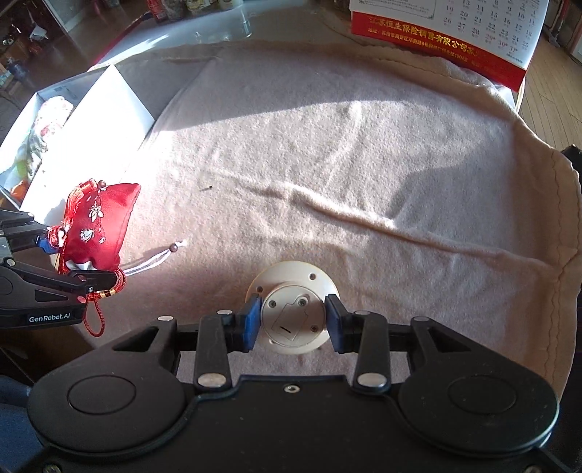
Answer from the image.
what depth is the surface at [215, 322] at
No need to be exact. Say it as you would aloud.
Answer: nine centimetres
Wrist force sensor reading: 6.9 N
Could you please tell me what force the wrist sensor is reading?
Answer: The wrist force sensor is reading 6.9 N.
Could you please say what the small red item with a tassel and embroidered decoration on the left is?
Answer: A small embroidered pouch or sachet
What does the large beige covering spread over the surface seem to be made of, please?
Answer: It seems to be made of soft fabric.
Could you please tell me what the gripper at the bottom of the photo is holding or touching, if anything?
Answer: A round, cream-coloured disc-shaped object
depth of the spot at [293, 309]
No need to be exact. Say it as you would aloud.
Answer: thirteen centimetres
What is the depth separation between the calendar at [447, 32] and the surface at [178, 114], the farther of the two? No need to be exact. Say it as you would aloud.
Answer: nine centimetres
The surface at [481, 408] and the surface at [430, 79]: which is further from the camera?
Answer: the surface at [430, 79]
